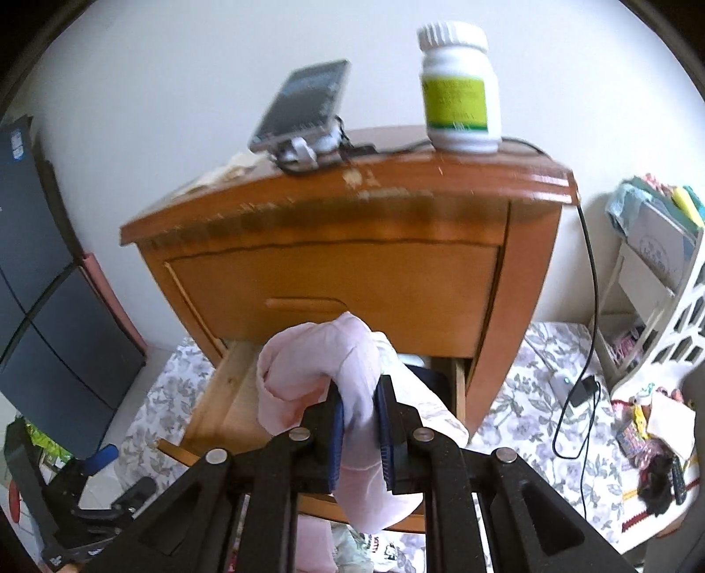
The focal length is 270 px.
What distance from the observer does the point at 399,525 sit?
0.177 metres

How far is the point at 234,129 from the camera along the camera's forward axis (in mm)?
486

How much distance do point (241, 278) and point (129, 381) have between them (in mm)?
1633

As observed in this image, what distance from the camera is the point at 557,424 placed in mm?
422

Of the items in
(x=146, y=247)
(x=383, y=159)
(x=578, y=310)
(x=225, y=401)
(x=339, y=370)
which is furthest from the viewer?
(x=578, y=310)

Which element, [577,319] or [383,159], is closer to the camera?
[383,159]

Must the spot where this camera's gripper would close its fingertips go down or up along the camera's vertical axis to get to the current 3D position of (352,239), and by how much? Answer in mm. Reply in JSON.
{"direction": "up", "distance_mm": 96}

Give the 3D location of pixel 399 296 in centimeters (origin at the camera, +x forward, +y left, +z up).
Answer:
(25.4, -4.0, 1.3)

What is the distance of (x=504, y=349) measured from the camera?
26.2 cm

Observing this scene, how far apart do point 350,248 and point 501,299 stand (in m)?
0.143

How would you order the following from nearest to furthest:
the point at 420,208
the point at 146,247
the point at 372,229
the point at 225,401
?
the point at 420,208, the point at 372,229, the point at 146,247, the point at 225,401

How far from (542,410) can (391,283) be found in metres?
0.492

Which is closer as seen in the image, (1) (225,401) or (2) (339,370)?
(2) (339,370)

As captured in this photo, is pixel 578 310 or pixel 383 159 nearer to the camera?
pixel 383 159

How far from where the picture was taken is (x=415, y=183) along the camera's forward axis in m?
0.152

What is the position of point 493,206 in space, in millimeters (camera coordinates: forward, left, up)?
(170, -100, 76)

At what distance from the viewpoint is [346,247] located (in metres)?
0.229

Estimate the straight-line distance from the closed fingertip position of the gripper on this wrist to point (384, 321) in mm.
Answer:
157

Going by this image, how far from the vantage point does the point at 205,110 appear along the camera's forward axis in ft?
1.477

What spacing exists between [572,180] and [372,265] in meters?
0.179

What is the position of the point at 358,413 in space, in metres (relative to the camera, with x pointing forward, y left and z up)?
(0.096, -0.001, -0.039)

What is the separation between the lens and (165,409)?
594 mm

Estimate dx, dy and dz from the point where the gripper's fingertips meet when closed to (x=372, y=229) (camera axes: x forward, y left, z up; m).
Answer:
(0.080, -0.011, 0.101)

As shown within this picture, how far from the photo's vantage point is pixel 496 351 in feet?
0.873

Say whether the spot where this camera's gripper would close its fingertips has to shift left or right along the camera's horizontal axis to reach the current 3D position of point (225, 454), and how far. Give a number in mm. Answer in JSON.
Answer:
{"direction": "left", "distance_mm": 38}

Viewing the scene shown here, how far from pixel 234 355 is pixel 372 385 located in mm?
377

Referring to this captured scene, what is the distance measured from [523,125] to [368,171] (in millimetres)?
467
